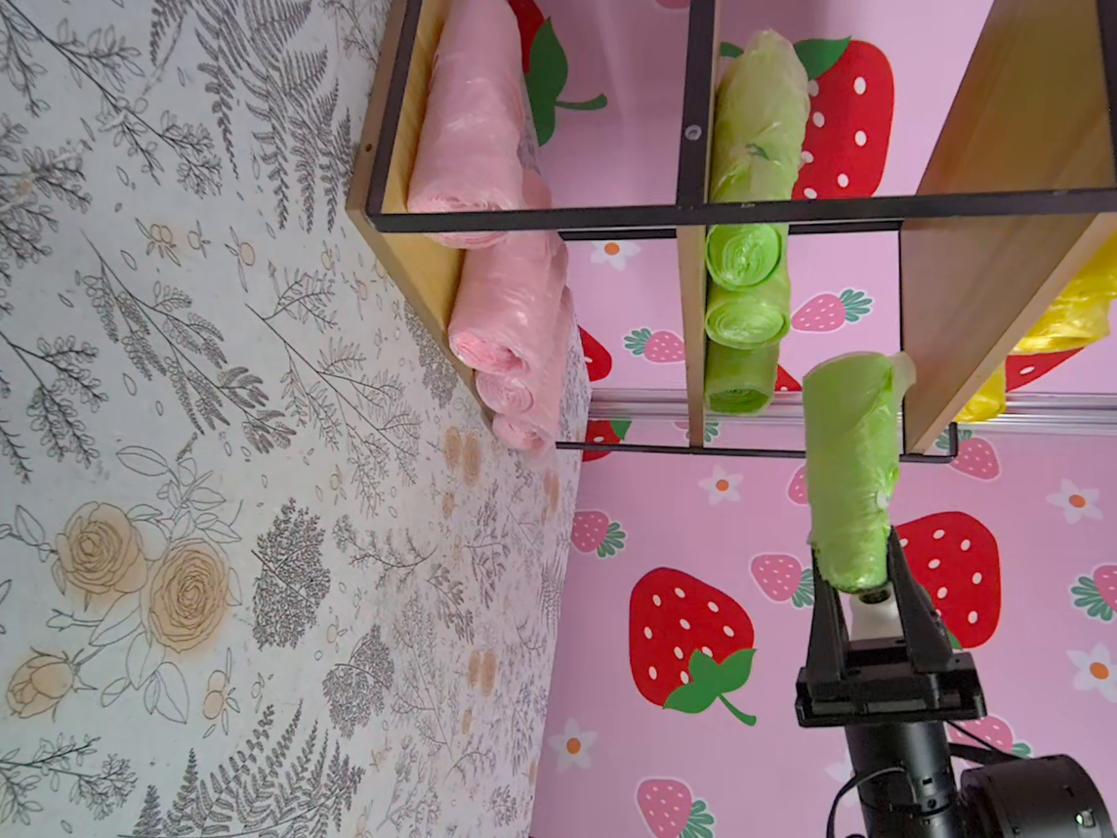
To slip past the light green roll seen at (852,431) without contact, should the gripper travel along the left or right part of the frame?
left

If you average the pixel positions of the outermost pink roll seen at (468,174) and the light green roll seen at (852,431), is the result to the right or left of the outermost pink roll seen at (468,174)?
right

